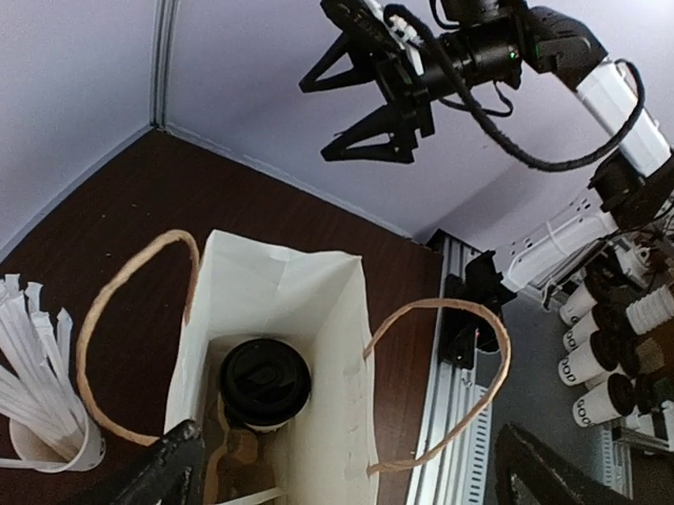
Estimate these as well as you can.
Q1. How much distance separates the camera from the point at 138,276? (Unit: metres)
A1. 0.467 metres

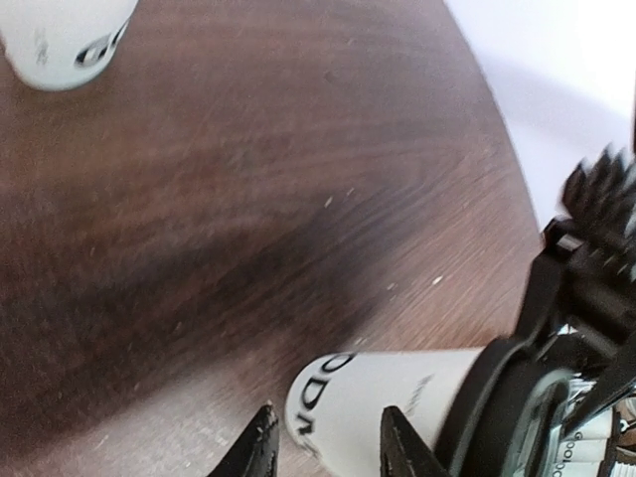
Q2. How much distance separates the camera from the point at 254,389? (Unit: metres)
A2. 0.160 metres

